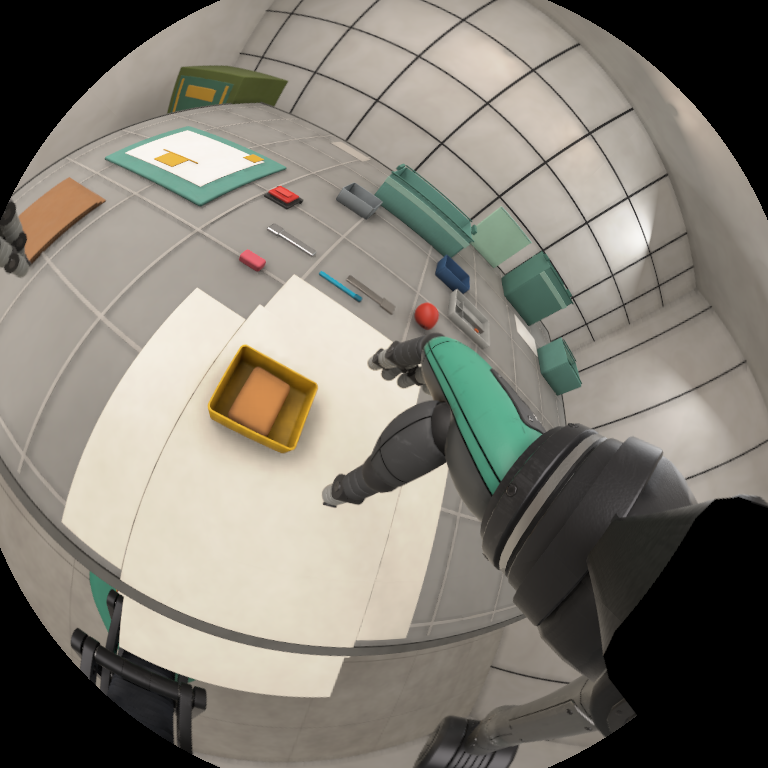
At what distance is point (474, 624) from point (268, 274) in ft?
2.94

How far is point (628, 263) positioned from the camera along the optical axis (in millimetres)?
1310

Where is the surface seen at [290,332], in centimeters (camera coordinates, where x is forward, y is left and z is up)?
(39.0, 15.4, 8.5)

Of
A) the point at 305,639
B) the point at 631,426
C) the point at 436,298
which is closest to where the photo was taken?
the point at 305,639

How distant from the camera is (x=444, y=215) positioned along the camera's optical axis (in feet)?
2.37

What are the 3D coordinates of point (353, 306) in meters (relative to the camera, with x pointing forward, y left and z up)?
(0.498, 0.063, 0.159)

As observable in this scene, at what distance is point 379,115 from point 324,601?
2.43 meters

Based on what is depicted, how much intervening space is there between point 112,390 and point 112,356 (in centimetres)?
5.1

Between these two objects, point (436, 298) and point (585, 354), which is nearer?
point (436, 298)

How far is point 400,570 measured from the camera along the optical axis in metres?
0.35

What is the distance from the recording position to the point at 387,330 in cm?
53.2

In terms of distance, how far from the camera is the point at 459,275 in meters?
0.82

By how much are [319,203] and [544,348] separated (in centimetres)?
122.1

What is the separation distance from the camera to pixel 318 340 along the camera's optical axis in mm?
418

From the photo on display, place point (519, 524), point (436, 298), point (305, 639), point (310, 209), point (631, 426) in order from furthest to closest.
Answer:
point (631, 426) > point (436, 298) > point (310, 209) > point (305, 639) > point (519, 524)

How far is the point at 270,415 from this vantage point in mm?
301

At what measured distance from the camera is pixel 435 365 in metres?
0.12

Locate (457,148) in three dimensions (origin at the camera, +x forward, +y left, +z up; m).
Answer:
(1.201, -0.534, 1.711)

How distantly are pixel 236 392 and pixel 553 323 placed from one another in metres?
2.81

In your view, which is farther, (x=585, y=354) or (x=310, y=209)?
(x=585, y=354)

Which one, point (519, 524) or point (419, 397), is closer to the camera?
point (519, 524)

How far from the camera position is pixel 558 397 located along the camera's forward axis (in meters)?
1.19

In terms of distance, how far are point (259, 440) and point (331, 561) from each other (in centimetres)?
20.4
